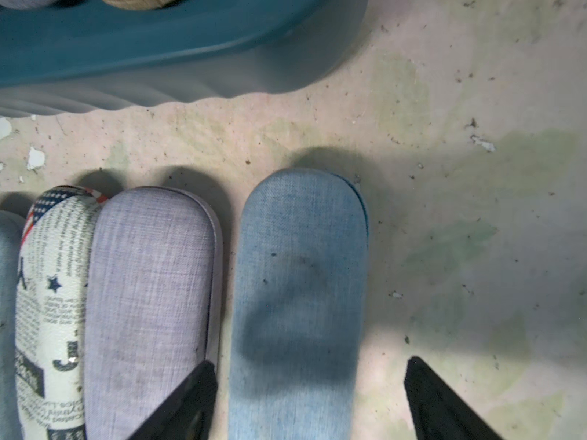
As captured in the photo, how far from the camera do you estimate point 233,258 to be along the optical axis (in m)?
0.144

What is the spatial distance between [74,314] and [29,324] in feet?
0.112

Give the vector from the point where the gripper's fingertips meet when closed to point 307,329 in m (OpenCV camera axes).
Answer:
(0.002, -0.009, 0.010)

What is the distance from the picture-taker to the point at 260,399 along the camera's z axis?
4.17 inches

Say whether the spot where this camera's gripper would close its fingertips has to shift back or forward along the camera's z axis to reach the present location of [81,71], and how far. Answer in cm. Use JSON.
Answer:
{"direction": "back", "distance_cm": 2.2}

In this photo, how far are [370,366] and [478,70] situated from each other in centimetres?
14.4

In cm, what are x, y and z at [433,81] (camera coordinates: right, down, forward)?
(6.5, -6.0, 11.4)

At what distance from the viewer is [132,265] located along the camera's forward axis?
0.392ft

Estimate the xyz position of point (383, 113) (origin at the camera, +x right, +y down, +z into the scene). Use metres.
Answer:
(0.044, -0.048, 0.120)

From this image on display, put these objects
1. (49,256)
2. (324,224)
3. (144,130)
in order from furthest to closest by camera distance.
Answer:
(144,130), (49,256), (324,224)

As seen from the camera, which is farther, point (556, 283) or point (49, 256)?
point (49, 256)

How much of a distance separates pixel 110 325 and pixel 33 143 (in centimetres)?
13.8

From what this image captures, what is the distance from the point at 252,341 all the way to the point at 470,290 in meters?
0.105

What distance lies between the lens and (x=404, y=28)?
115 mm

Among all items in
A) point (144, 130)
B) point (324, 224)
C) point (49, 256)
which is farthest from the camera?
point (144, 130)

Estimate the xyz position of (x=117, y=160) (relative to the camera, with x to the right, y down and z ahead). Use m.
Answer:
(-0.109, -0.034, 0.158)

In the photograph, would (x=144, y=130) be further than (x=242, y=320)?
Yes

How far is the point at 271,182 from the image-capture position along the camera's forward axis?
10.6 cm

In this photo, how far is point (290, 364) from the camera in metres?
0.104

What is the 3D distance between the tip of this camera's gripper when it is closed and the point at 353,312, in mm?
29

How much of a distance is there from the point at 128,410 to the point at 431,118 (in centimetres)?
19.7

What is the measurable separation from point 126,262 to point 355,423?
0.144 m

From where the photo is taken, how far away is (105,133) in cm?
15.9

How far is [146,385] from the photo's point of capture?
12.1 centimetres

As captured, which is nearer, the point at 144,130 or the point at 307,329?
the point at 307,329

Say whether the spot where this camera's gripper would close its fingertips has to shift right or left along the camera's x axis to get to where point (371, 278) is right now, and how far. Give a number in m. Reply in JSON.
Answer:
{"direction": "right", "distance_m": 0.036}

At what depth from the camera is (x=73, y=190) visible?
140 millimetres
